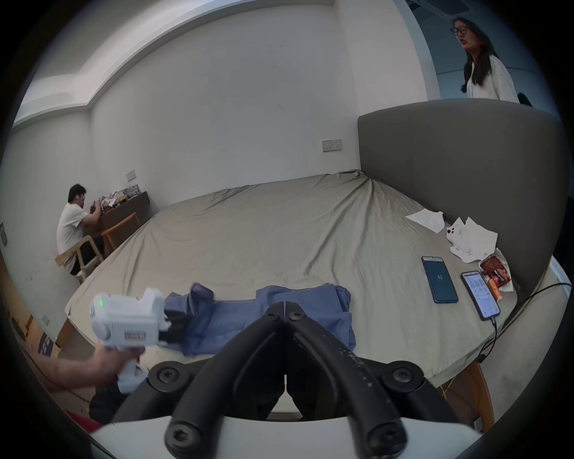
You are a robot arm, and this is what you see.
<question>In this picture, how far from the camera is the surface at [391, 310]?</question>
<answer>Approx. 29.0 cm.</answer>
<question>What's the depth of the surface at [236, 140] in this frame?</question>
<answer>Approx. 128.9 cm.</answer>
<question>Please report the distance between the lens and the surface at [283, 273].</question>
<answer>Approx. 45.6 cm.</answer>
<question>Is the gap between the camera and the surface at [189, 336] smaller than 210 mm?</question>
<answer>No.</answer>
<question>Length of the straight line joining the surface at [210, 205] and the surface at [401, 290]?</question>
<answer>Approx. 122.2 cm.</answer>
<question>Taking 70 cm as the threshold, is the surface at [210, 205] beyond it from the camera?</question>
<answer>Yes.</answer>
